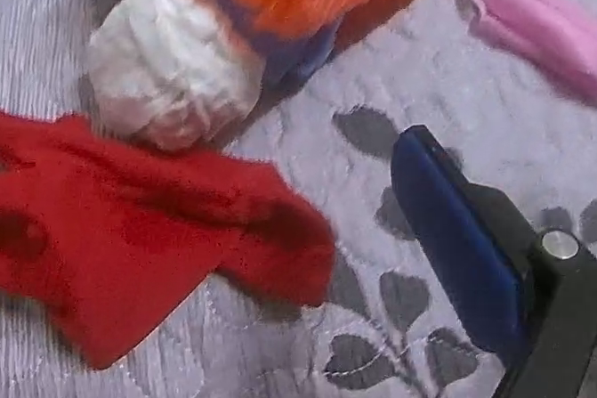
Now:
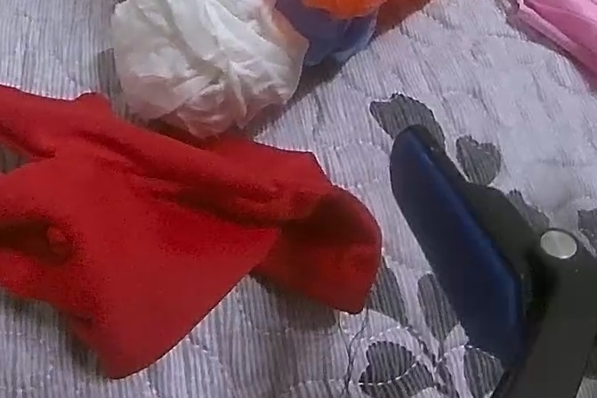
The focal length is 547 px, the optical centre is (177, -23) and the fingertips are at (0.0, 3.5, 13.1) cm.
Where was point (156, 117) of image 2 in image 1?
[129, 133]
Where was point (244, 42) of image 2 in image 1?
[202, 62]
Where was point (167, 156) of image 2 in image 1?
[138, 166]
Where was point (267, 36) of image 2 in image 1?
[223, 57]
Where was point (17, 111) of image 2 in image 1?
[3, 131]
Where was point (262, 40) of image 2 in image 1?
[218, 60]
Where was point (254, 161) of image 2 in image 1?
[215, 170]
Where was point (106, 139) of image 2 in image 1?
[83, 152]
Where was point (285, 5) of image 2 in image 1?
[240, 28]
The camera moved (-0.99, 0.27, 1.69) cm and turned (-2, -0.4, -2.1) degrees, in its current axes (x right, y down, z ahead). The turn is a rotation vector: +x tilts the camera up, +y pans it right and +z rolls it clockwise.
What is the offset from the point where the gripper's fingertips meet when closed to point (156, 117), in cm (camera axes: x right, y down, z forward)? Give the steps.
In image 1: (129, 133)
Lens distortion: small
With the camera's turn undone = (129, 133) rotated by (2, 0.4, 2.1) degrees = (128, 111)
Shift in x = 128 - 156 = -28 px
Pixels from centre = 128 - 177 = -49 px
Depth = (focal length × move right - pixels from centre × move ahead) / shift = (547 × (-0.99) - (-49) × 1.69) / (-28) = (-541.53 - (-82.81)) / (-28) = -458.72 / (-28) = 16.4 cm
Right of the camera = (x - centre x) × depth / focal length = (156 - 177) × 16.4 / 547 = -0.6 cm
Down from the camera = (y - centre y) × depth / focal length = (117 - (-23)) × 16.4 / 547 = 4.2 cm
Offset = (right, down, depth) - fingertips = (-0.6, 4.2, 16.4) - (0.0, 3.5, 13.1) = (-0.6, 0.7, 3.3) cm
If I closed now, would that point be between the fingertips? no
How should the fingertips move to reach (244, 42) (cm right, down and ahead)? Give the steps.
In image 1: (202, 62)
Lens distortion: small
With the camera's turn undone = (202, 62) rotated by (2, 0.4, 2.1) degrees = (203, 43)
Shift in x = 203 - 244 = -41 px
Pixels from centre = 203 - 177 = 26 px
Depth = (focal length × move right - pixels from centre × move ahead) / shift = (547 × (-0.99) - 26 × 1.69) / (-41) = (-541.53 - 43.94) / (-41) = -585.47 / (-41) = 14.3 cm
Right of the camera = (x - centre x) × depth / focal length = (244 - 177) × 14.3 / 547 = 1.8 cm
Down from the camera = (y - centre y) × depth / focal length = (42 - (-23)) × 14.3 / 547 = 1.7 cm
Offset = (right, down, depth) - fingertips = (1.8, 1.7, 14.3) - (0.0, 3.5, 13.1) = (1.8, -1.8, 1.2) cm
If I closed now, would that point be between the fingertips? no
